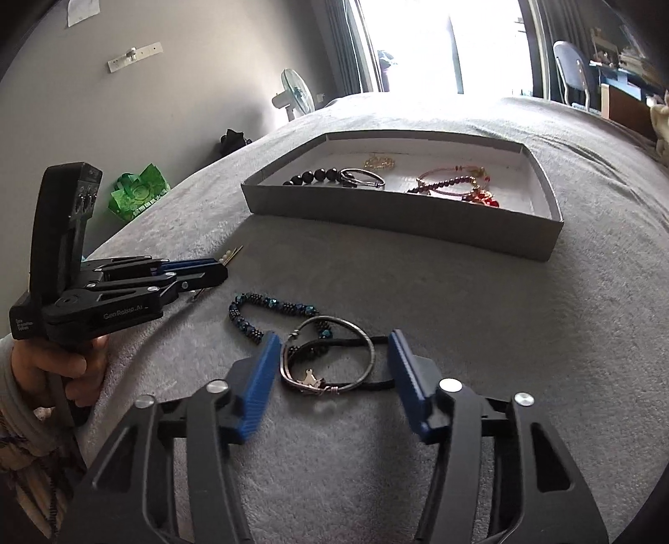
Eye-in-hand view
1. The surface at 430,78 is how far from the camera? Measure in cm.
Roughly 198.6 cm.
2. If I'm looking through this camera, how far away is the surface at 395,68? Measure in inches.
About 83.9 in.
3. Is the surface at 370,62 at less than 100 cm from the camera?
No.
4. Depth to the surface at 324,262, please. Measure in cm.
Roughly 18.4 cm from the viewpoint.
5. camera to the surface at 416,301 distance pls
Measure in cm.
It's about 14.3 cm away.
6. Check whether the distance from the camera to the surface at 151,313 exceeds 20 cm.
No.
